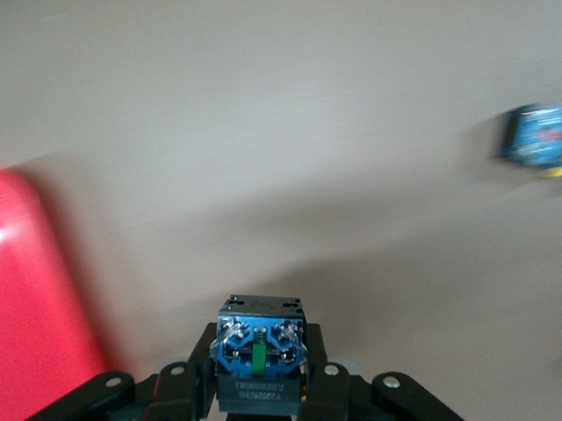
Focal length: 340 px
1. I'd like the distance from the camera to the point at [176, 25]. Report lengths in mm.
227 millimeters
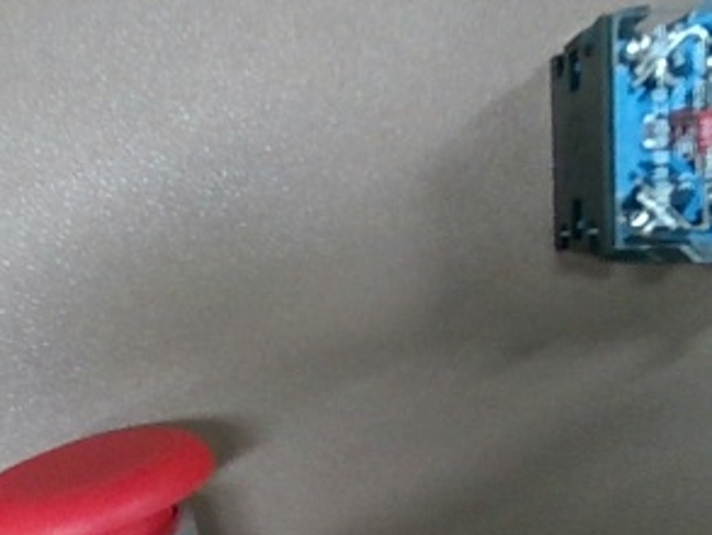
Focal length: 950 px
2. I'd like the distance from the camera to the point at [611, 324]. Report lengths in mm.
166 millimeters
